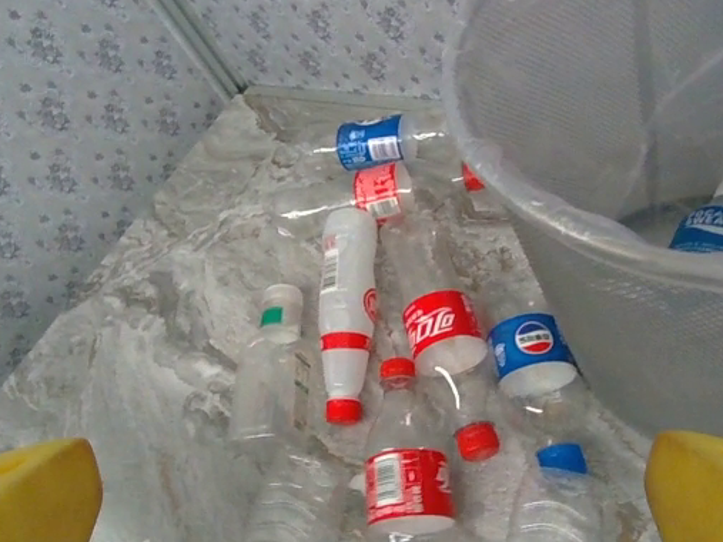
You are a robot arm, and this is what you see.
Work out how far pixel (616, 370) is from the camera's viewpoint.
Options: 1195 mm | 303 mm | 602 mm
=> 303 mm
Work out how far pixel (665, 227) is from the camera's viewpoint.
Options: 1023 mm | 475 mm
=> 475 mm
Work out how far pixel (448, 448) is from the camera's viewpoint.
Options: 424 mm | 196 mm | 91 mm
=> 424 mm
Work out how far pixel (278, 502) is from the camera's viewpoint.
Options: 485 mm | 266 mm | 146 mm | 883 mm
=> 485 mm
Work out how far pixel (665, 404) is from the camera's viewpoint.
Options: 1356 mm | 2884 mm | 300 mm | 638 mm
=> 300 mm
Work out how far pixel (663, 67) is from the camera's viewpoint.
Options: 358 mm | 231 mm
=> 358 mm
